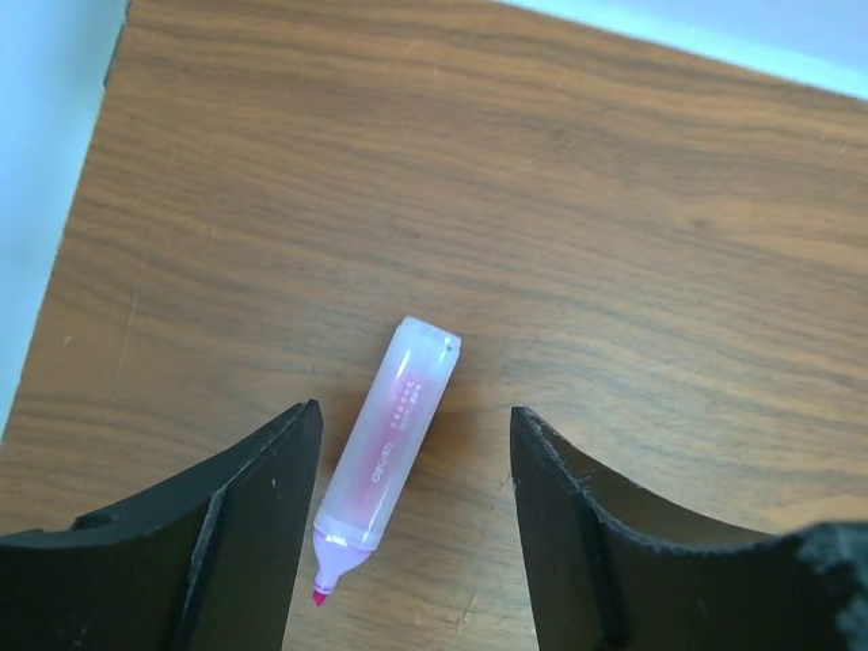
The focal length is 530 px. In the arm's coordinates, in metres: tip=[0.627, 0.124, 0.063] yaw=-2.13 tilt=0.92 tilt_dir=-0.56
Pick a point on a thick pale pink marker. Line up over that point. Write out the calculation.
Thick pale pink marker: at (389, 441)
Where the gripper would land: (416, 410)
Gap right in the image: about -0.009 m
Gap up in the image: about -0.010 m
Image right, in the arm's axes = (cos(yaw), sin(yaw)) = (cos(-2.13), sin(-2.13)) = (-0.531, -0.848)
Image up, in the arm's axes = (-sin(yaw), cos(yaw)) = (0.848, -0.531)
Move = gap right * image right + gap up * image up = -0.009 * (-0.531, -0.848) + (-0.010) * (0.848, -0.531) = (-0.004, 0.013) m
Target = tip + move = (0.627, 0.124) + (-0.004, 0.013) = (0.623, 0.137) m
Distance to move = sqrt((-0.004)^2 + 0.013^2) = 0.014 m
Lined up already (within 0.02 m)? 0.014 < 0.02, so yes
